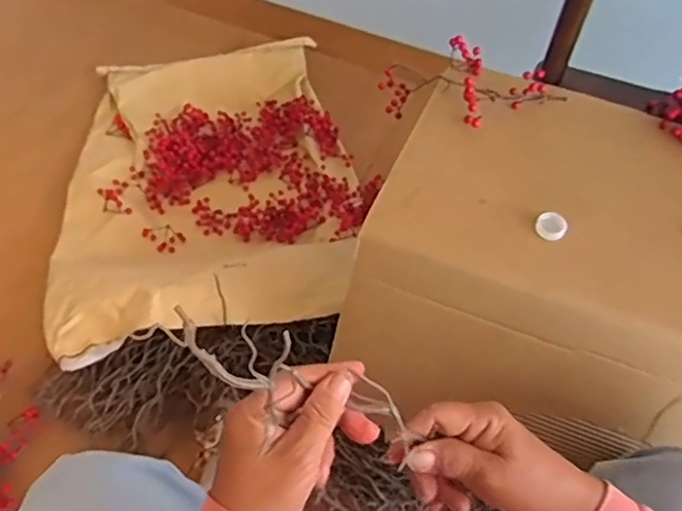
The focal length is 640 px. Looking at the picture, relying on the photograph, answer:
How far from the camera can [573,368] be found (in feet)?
2.275

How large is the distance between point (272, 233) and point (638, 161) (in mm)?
639

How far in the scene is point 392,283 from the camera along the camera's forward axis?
0.728 metres

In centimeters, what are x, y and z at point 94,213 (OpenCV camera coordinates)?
(-43.2, -7.3, 114.3)

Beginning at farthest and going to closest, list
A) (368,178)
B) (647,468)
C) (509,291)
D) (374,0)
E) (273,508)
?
1. (374,0)
2. (368,178)
3. (509,291)
4. (647,468)
5. (273,508)

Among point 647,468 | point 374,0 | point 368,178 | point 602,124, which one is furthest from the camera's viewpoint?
point 374,0

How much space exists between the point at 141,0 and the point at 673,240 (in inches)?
55.76

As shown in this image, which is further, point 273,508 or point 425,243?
point 425,243

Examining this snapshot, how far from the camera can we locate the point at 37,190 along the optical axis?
1.460 meters

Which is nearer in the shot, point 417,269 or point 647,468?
point 647,468

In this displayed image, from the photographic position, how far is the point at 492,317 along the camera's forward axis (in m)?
0.704

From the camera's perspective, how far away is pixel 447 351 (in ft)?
2.417

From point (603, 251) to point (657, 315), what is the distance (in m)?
0.089

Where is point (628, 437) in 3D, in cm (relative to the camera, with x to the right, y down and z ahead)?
(31.9, 20.2, 69.6)

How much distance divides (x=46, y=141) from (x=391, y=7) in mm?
829

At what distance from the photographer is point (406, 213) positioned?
2.378ft

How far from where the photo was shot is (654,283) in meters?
0.681

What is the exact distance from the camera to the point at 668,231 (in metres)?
0.721

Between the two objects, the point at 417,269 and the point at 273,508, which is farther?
the point at 417,269

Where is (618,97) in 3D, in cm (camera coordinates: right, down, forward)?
(39.0, -22.3, 88.6)

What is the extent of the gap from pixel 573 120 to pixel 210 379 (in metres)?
0.626

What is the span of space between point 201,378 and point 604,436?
56.3cm

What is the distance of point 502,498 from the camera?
1.348ft
